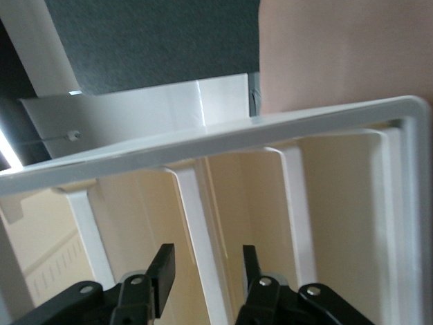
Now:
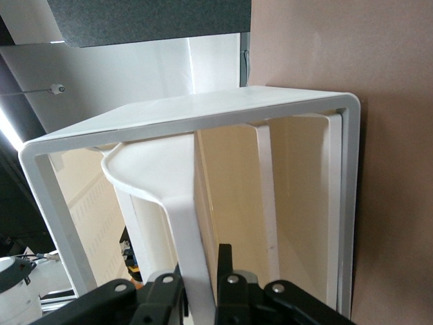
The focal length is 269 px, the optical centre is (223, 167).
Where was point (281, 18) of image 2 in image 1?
[294, 35]
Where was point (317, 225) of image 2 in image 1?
[369, 283]
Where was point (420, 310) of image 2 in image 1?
out of view
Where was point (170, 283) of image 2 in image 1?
on the gripper
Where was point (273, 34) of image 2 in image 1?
[286, 55]
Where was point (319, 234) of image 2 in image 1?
[374, 296]
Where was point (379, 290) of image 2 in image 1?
out of view
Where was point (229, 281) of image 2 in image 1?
on the gripper
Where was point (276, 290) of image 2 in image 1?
on the gripper
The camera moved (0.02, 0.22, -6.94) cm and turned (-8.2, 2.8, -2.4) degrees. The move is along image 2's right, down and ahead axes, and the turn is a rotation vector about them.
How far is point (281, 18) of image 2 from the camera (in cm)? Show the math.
Same point in image 1: (294, 35)
Lens distortion: small
With the camera's turn undone = (294, 35) rotated by (8.2, -2.8, 2.4) degrees = (292, -11)
Parallax in y = -11 - 18 = -29 px
Pixels from centre = -11 - 167 = -178 px
Depth = (focal length * move down - pixels from centre * move ahead) / parallax = (269 * 0.22 - (-178) * (-6.94)) / (-29) = (59.18 - 1235.32) / (-29) = -1176.14 / (-29) = 40.6 cm
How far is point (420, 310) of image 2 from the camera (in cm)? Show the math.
Same point in image 1: out of view, so can't triangulate
Estimated depth ~ 20.5 cm
